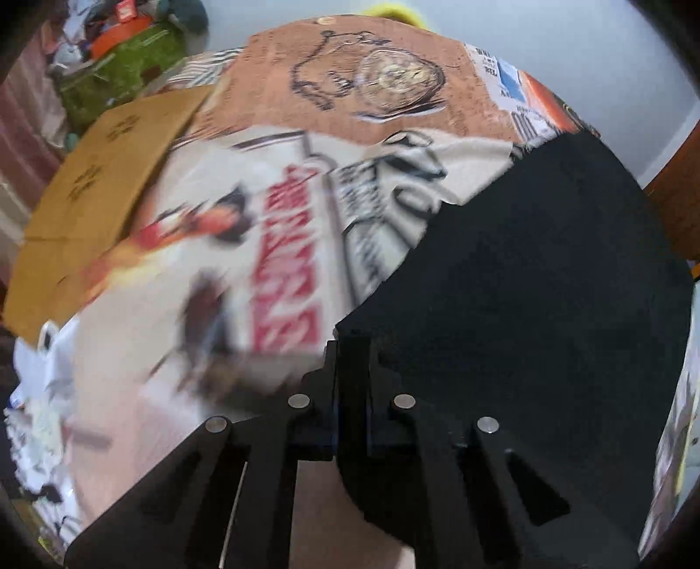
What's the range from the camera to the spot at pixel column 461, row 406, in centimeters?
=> 11
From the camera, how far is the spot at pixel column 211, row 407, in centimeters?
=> 11
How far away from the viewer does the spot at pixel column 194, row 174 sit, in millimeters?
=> 201
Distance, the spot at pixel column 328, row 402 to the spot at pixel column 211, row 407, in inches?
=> 3
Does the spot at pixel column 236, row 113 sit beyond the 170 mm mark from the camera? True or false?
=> True.
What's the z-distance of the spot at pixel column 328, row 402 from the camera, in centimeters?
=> 8
